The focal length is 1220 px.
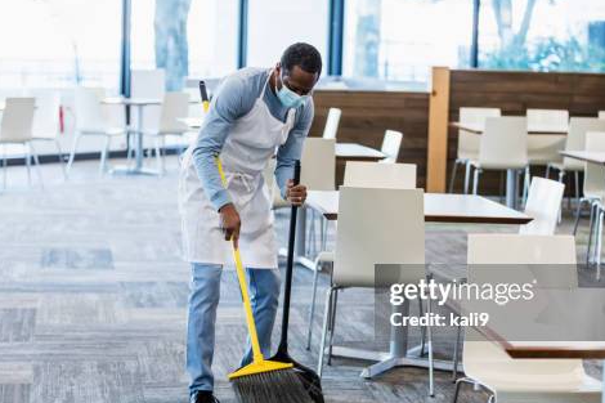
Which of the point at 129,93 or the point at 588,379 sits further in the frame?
the point at 129,93

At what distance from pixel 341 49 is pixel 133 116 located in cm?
278

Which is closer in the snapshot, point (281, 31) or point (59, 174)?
point (59, 174)

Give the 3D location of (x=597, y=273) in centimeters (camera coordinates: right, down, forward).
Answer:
(185, 45, 762)

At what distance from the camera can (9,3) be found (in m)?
12.9

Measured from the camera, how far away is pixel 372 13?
14.9 m

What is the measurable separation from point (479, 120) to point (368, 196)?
6087 mm

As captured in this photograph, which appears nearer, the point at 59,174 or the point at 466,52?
the point at 59,174

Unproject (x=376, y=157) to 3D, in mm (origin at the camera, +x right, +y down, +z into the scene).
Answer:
(468, -276, 7683)

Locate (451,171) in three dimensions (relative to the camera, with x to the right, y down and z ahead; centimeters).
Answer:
(138, -28, 1131)

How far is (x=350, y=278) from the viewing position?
4837 mm

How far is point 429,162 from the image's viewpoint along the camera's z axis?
11.1 m

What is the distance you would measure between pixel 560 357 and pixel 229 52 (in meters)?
12.7

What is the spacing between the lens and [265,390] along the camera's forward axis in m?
4.31

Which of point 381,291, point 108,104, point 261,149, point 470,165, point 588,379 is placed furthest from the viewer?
point 108,104

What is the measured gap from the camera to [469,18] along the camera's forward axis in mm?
14414

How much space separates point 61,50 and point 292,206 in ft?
32.3

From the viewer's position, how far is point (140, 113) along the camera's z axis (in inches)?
499

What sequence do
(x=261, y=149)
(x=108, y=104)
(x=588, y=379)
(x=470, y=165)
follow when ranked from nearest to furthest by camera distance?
(x=588, y=379) → (x=261, y=149) → (x=470, y=165) → (x=108, y=104)

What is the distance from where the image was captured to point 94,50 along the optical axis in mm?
13921

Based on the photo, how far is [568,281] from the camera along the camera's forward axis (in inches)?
147

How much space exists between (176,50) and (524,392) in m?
11.9

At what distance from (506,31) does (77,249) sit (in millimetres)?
7845
